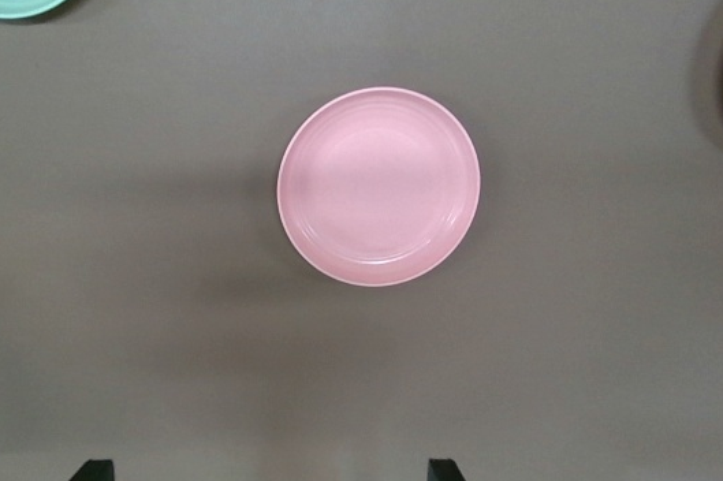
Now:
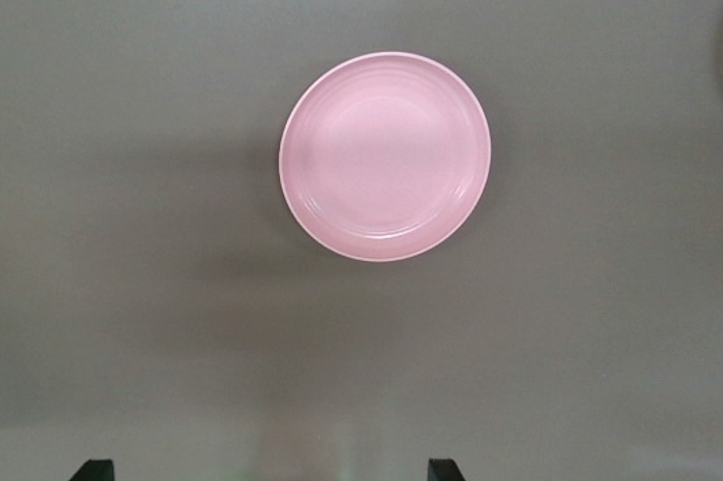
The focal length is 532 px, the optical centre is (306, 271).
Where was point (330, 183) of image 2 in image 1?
[326, 211]
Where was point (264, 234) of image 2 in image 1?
[263, 260]
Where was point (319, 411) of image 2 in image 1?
[318, 435]
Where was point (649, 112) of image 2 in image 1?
[631, 141]
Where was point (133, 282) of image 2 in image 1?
[136, 307]
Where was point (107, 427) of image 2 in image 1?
[109, 451]
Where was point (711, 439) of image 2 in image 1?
[708, 460]
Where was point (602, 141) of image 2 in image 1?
[586, 169]
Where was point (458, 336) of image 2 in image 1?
[454, 359]
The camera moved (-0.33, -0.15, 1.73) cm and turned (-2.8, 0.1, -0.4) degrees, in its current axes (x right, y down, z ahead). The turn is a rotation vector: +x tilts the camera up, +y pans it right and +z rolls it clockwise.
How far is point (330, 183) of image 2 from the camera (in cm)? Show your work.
Match in image 1: (326, 211)
Lens distortion: small
With the camera's turn undone = (326, 211) rotated by (2.8, -0.1, 0.4) degrees = (326, 185)
Disparity in x = 326 - 330 = -4 px, too small to triangulate
Depth: about 52.4 cm
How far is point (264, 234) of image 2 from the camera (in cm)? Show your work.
Match in image 1: (263, 260)
Lens distortion: small
With the camera's turn undone = (263, 260) rotated by (2.8, -0.1, 0.4) degrees = (262, 234)
Disparity in x = 262 - 264 = -2 px, too small to triangulate
Depth: about 55.0 cm
